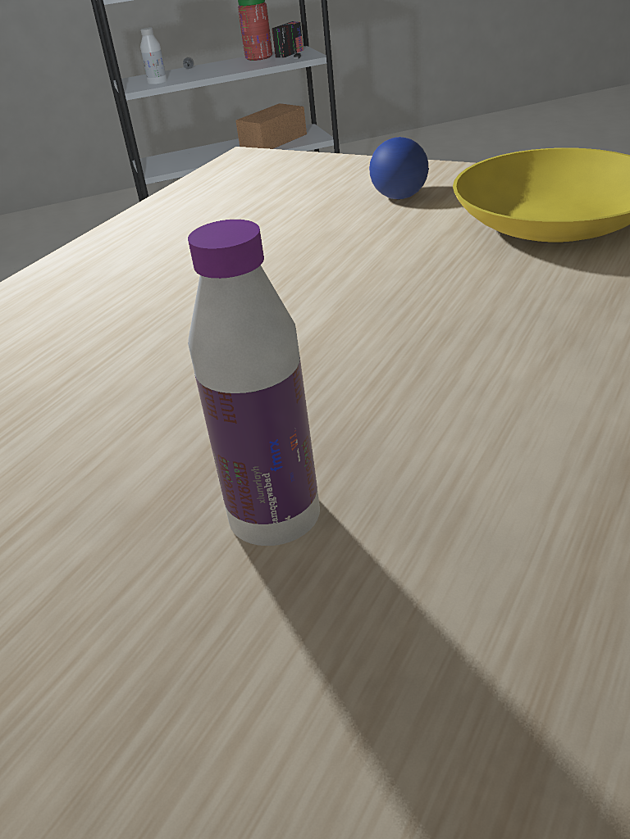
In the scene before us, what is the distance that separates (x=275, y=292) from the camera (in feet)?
1.108

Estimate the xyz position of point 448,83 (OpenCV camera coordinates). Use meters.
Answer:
(0.625, -1.579, 3.661)

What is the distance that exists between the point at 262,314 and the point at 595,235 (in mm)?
385

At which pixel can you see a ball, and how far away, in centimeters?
[399, 168], 71.9 centimeters

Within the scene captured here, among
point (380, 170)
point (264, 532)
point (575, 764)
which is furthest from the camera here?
point (380, 170)

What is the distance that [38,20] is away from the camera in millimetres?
3003

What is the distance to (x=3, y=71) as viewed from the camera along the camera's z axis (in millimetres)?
3055

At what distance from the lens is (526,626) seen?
0.338m

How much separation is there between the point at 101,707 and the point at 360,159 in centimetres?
69.4

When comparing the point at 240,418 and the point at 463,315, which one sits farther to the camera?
the point at 463,315

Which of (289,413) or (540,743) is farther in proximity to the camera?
(289,413)

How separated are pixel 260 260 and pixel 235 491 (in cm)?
11.5

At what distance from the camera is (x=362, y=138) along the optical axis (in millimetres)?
3672

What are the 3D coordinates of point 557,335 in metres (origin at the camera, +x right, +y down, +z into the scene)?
(0.164, -0.057, 0.528)

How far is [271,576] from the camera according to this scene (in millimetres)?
377

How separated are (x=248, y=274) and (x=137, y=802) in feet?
0.686

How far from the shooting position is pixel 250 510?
0.381m

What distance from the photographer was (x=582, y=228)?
1.948ft
